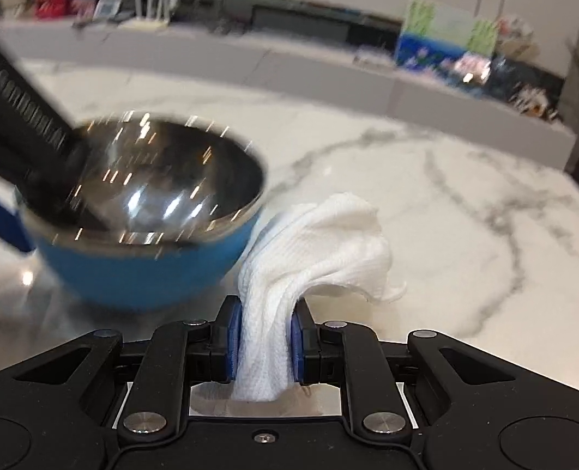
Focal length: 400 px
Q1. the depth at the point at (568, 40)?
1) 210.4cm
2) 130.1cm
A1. 2

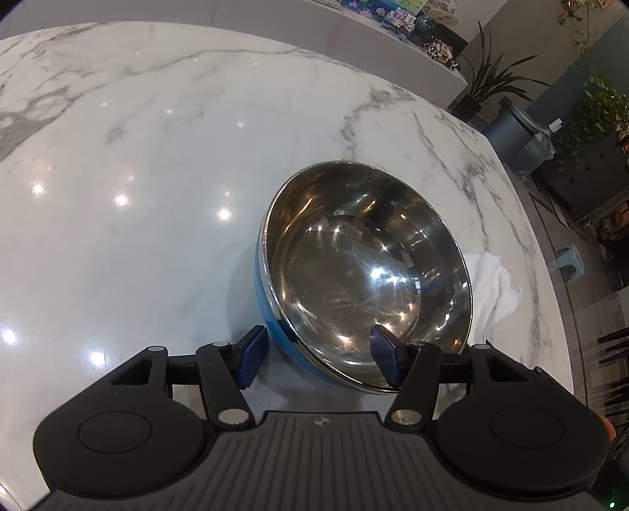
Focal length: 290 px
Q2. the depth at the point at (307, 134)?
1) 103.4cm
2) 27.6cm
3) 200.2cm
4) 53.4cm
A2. 2

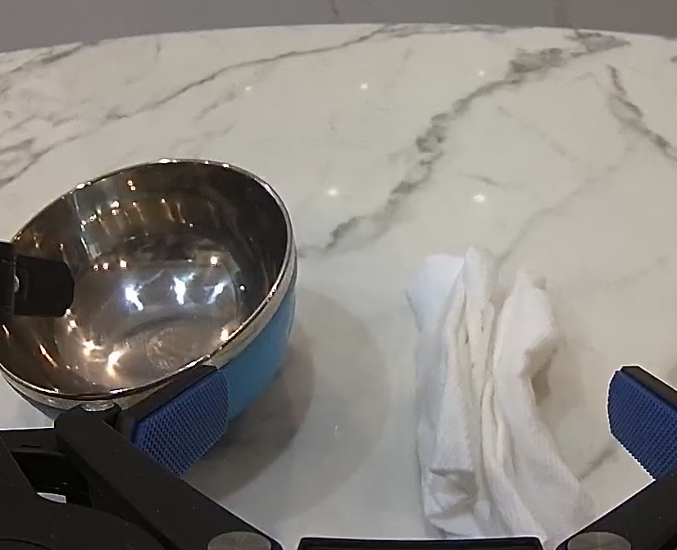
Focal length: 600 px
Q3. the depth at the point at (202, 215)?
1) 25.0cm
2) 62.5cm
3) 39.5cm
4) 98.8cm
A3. 1

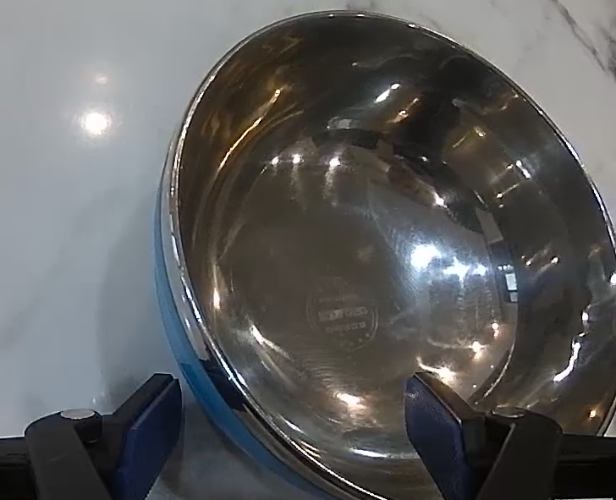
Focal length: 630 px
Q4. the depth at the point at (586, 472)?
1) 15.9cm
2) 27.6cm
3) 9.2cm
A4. 3

